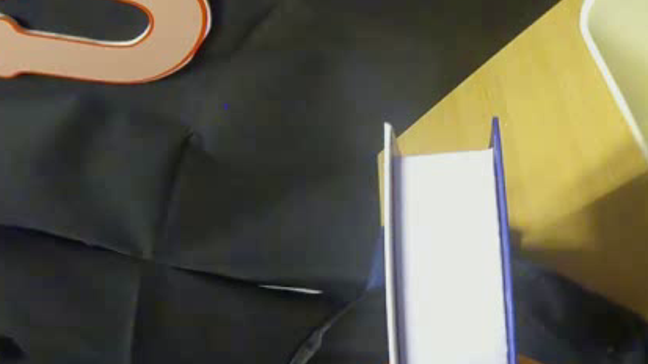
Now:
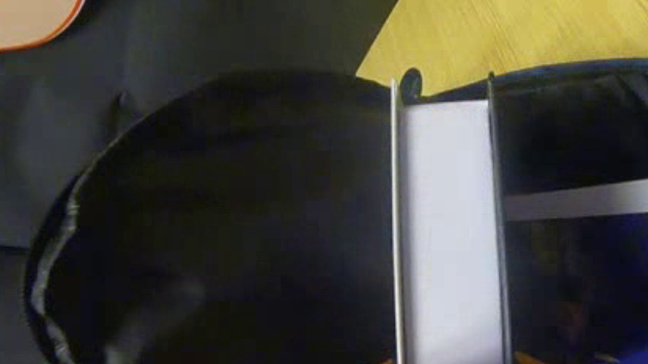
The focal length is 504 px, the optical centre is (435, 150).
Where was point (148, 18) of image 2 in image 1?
[238, 85]
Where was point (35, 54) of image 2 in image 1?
[124, 88]
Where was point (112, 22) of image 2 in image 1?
[200, 79]
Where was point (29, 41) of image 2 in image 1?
[124, 80]
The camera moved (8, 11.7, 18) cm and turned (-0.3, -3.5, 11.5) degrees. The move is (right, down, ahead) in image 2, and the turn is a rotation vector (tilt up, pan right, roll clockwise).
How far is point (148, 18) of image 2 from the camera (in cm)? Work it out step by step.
Match in image 1: (238, 85)
Lens distortion: too large to triangulate
Estimated depth: about 48.7 cm
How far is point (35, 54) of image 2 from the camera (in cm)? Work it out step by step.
Match in image 1: (124, 88)
Lens distortion: too large to triangulate
Estimated depth: about 45.7 cm
